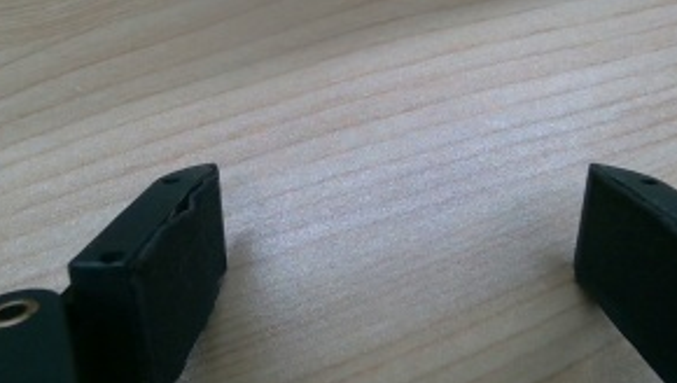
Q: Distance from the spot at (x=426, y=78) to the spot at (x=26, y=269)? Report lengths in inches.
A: 3.9 in.
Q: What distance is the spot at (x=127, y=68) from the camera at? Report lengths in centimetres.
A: 13.0 cm.
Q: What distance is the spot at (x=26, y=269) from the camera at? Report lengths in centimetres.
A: 10.7 cm.
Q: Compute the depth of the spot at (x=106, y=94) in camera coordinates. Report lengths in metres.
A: 0.127 m.
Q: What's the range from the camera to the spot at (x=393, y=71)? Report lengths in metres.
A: 0.128 m.
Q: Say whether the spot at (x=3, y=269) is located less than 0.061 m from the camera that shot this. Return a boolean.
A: False
